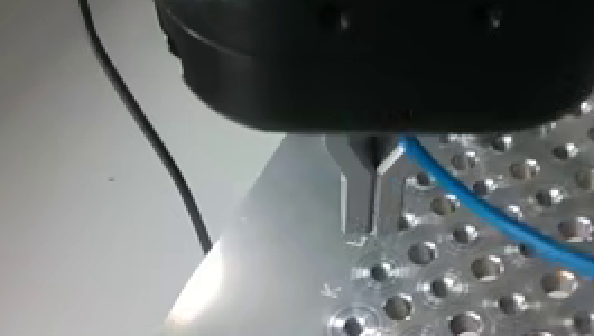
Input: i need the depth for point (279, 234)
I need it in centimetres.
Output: 23.1 cm
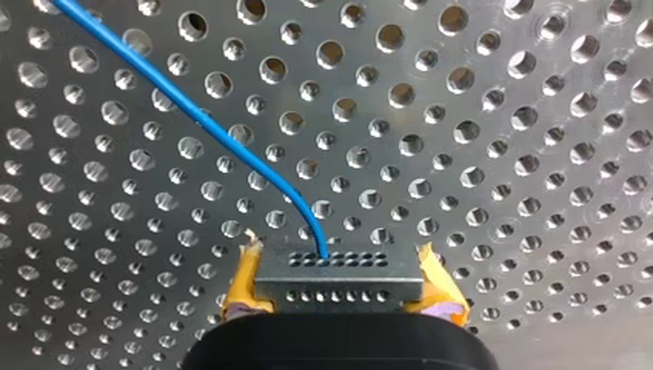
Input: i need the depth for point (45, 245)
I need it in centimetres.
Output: 20.4 cm
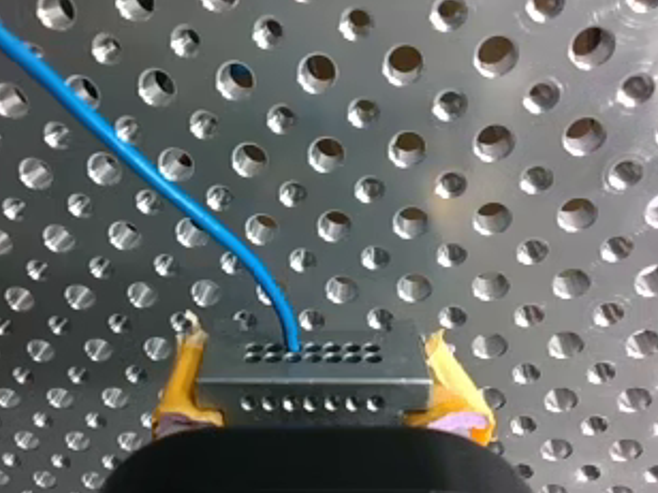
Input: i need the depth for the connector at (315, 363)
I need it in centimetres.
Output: 11.6 cm
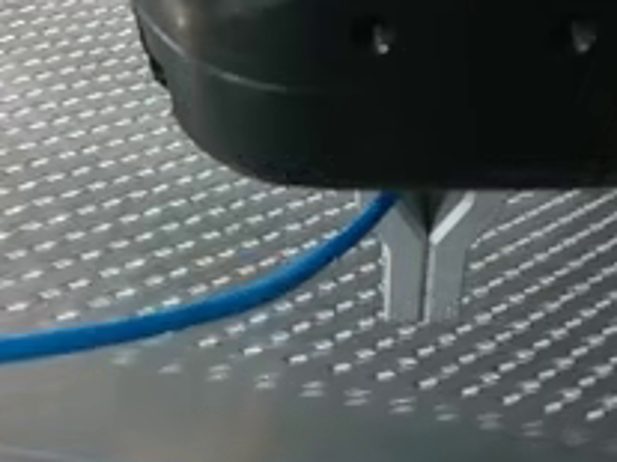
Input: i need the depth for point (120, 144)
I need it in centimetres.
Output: 48.9 cm
